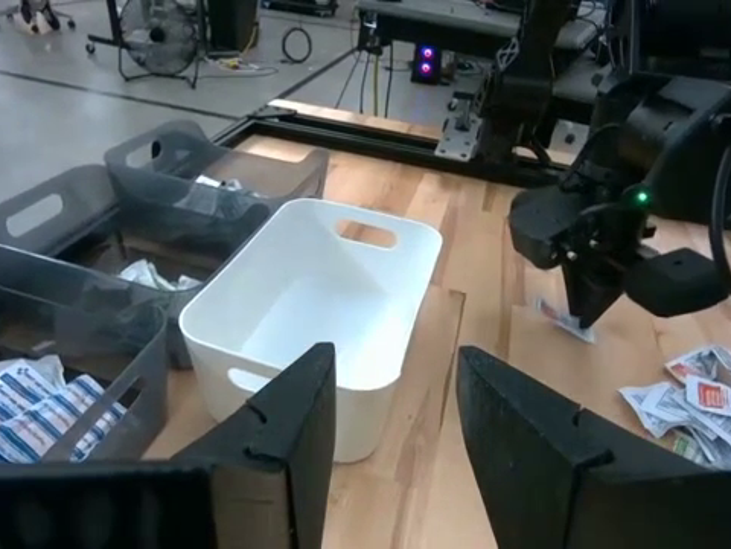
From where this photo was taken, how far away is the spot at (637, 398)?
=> roughly 0.376 metres
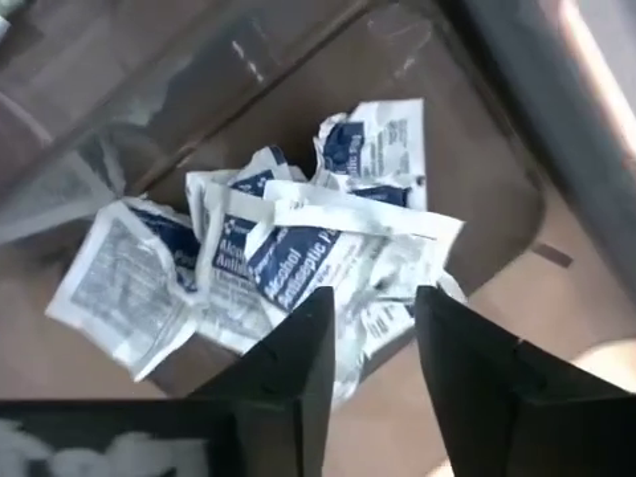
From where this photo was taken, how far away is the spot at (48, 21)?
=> roughly 0.139 metres
